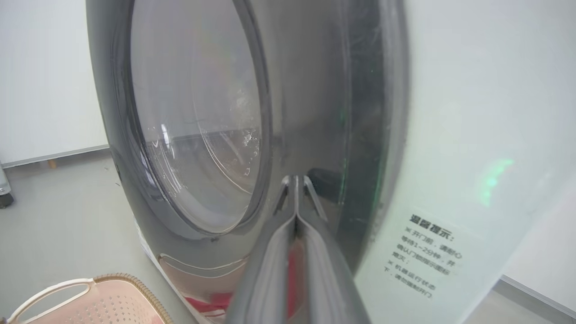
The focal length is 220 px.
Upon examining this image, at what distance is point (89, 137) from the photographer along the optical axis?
0.838 meters

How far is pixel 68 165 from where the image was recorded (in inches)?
32.21

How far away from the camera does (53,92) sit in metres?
0.727

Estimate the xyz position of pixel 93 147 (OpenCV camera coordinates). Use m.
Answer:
(-0.770, -0.130, 0.857)

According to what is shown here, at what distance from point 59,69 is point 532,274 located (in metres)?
1.643

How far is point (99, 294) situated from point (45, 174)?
72.8 centimetres

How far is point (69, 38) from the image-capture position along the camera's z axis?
2.306 feet

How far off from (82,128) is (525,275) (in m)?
1.571

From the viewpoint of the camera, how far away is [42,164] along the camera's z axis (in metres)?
0.761

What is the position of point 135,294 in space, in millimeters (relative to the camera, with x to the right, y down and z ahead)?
(-272, 206, 387)

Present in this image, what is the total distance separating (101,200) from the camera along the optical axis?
2.636 ft

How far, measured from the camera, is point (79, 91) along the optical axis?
77.8cm

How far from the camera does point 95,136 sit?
33.53 inches

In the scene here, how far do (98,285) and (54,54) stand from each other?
0.834 meters

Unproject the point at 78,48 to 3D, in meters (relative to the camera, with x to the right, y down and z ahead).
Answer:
(-0.733, -0.465, 0.735)

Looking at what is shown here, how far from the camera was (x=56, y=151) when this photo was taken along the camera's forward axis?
0.772 meters

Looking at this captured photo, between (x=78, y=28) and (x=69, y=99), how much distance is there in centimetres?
24.6
